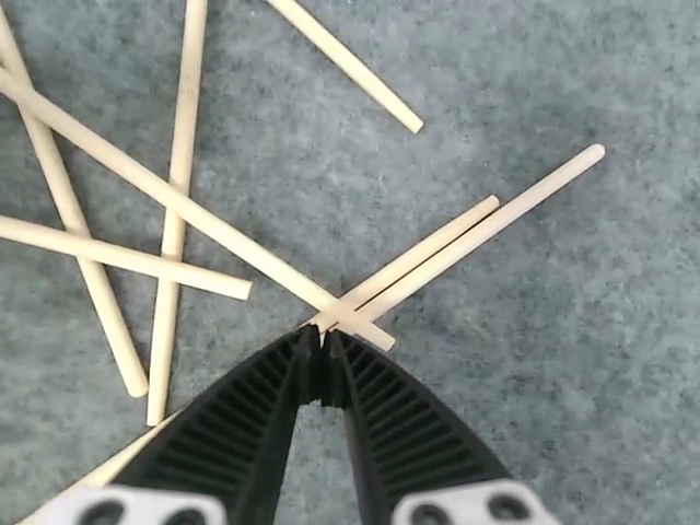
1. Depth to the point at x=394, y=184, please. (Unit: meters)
0.159 m
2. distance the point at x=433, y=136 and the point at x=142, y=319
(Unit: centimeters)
10.7 cm
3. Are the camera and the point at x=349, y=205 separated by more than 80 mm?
yes
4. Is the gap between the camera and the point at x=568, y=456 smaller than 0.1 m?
no
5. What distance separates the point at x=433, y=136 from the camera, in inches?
6.4 in
